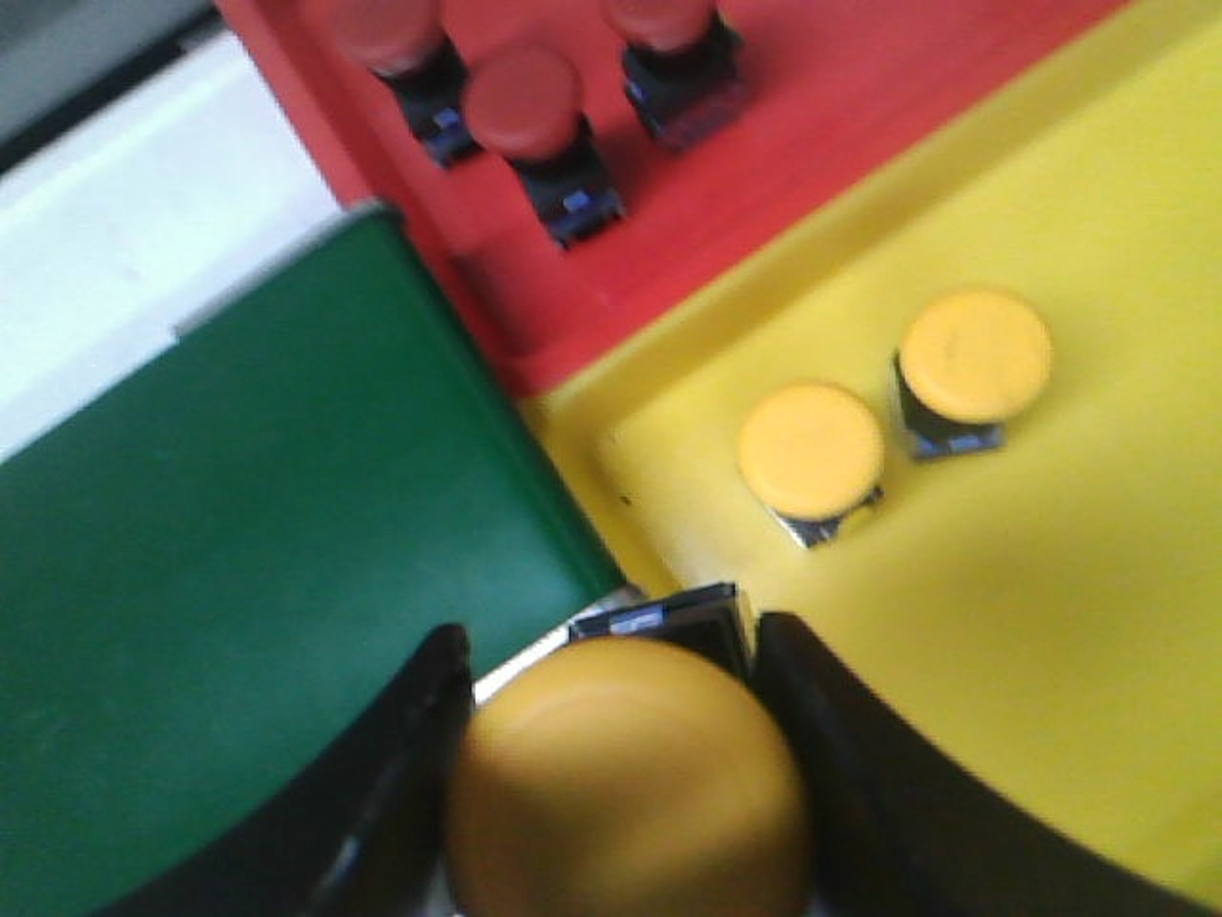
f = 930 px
Prompt: Would shoving the yellow tray @ column 1024, row 597 leftward bring it closer to the middle of the picture?
Response: yes

Prompt: Suppose the image is cut in two down the middle and only the right piece is saved. Is the part of the red tray @ column 854, row 77 in the saved piece?
Response: yes

Prompt: If the yellow button @ column 978, row 348 tows the red button @ column 524, row 94 behind it, which way is the pair heading in the image, left or right?
Response: right

Prompt: If motion from the red button @ column 524, row 94's position to the yellow button @ column 978, row 348's position continued one more equal step, would it end up to the right or left of the yellow button @ column 978, row 348?
Response: right

